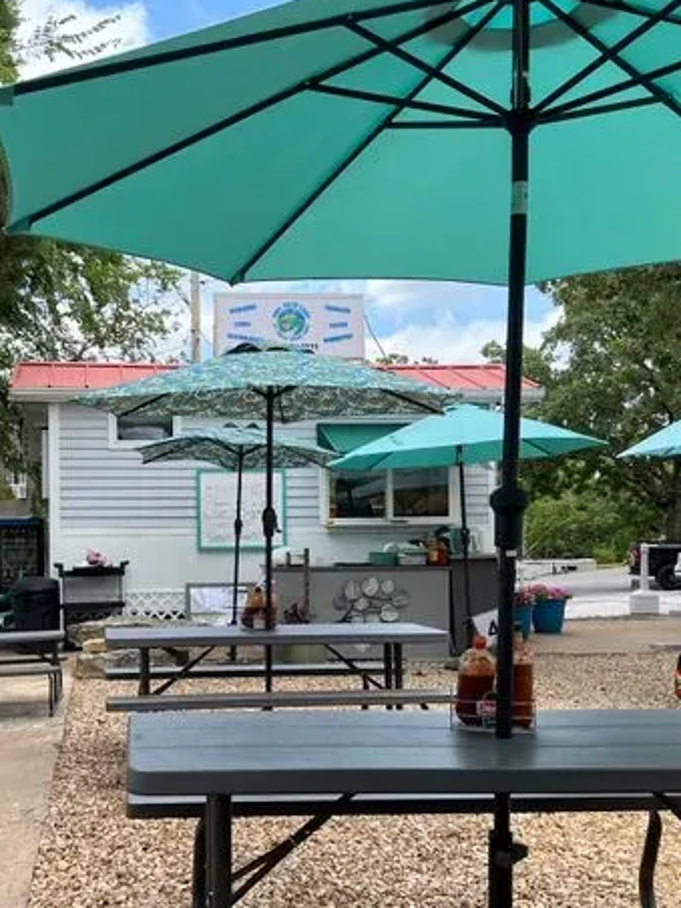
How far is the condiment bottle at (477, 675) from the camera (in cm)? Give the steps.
Edges: (479, 634), (472, 726)
Physical span ≈ 24.0 cm
Span in the image = √((479 - 472)² + (726 - 634)²) = 92 px
Focal length ≈ 1000 px
Depth = focal length · physical span / span in the image = 1000 · 24.0 / 92 = 260.9 cm
